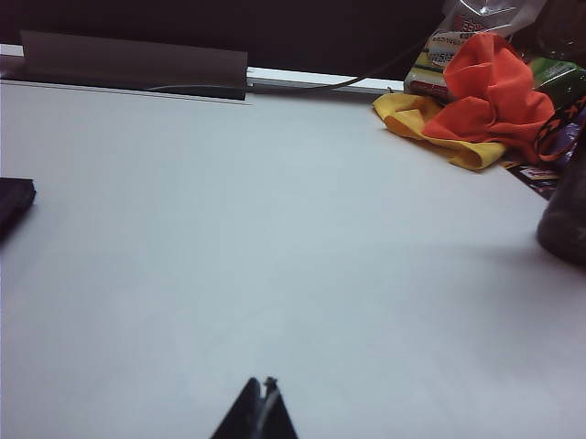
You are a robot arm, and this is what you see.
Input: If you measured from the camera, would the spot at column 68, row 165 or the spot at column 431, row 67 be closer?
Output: The spot at column 68, row 165
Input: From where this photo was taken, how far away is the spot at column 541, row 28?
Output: ~62.1 centimetres
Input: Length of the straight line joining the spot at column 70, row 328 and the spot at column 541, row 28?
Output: ~71.2 centimetres
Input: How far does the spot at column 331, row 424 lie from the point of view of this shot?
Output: ~22.9 centimetres
